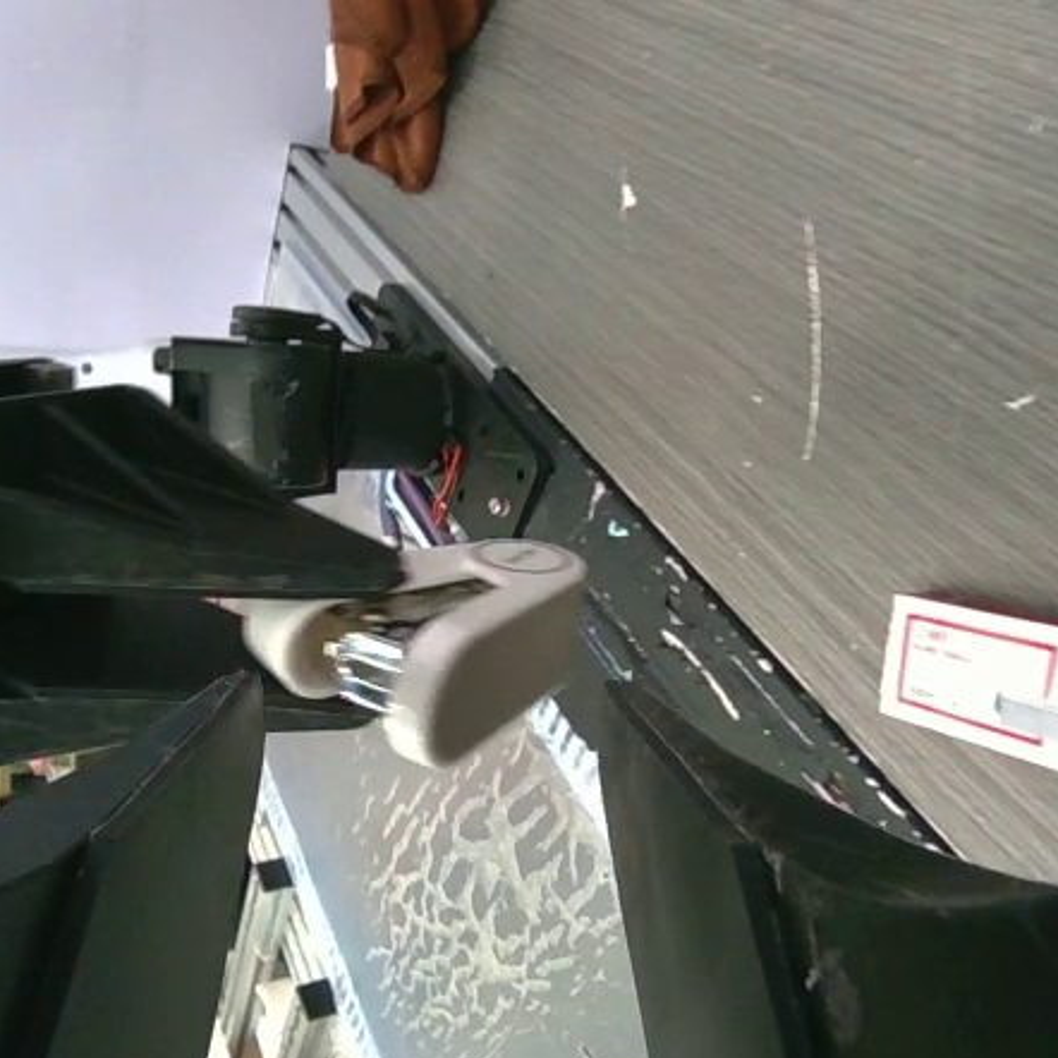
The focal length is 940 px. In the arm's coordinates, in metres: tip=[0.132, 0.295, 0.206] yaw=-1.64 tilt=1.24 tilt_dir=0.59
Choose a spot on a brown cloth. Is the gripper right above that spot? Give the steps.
Brown cloth: at (393, 46)
Spot straight below the gripper: (1047, 646)
Offset right in the image ≈ -0.289 m
Offset up in the image ≈ 0.275 m
Image right, in the arm's axes = (cos(yaw), sin(yaw)) = (cos(-1.64), sin(-1.64)) = (-0.069, -0.998)
Image up, in the arm's axes = (-sin(yaw), cos(yaw)) = (0.998, -0.069)
Move = offset right × image right + offset up × image up = -0.289 × (-0.069, -0.998) + 0.275 × (0.998, -0.069) = (0.294, 0.269) m
New position = tip + move = (0.132, 0.295) + (0.294, 0.269) = (0.426, 0.564) m
Length of the move = √(0.294² + 0.269²) = 0.398 m
Lined up (within 0.02 m)? 0.398 ≥ 0.02, so no
